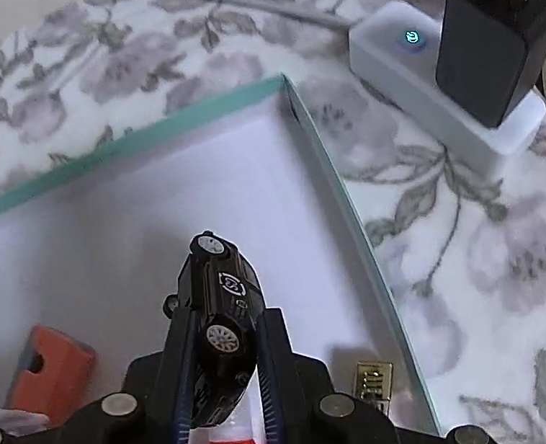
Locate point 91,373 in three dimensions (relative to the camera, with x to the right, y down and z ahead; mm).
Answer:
(-93, 80, 210)

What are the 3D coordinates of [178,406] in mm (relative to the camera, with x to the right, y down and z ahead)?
(-17, 36, 79)

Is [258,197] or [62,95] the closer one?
[258,197]

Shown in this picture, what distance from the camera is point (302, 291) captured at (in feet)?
0.687

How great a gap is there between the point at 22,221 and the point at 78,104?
0.096 meters

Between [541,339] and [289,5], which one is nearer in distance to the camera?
[541,339]

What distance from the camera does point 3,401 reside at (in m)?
0.210

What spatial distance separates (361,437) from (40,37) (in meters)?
0.407

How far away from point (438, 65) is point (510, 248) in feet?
0.313

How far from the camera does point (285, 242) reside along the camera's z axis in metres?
0.221

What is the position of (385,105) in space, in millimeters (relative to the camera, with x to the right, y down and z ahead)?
(65, -66, 244)

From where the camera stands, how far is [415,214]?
216 millimetres

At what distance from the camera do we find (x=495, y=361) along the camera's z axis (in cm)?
18.0

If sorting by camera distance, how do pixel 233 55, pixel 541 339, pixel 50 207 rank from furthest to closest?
pixel 233 55, pixel 50 207, pixel 541 339

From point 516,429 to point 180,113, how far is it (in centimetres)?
23.4

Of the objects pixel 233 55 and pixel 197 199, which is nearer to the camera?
pixel 197 199

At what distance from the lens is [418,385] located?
0.159 m

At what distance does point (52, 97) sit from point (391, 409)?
1.016 feet

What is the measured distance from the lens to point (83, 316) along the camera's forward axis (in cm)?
22.4

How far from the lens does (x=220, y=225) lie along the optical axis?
0.230 m

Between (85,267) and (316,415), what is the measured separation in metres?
0.195

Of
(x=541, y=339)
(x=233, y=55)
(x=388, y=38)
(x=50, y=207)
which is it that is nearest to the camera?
(x=541, y=339)

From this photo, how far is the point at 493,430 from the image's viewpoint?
168 mm
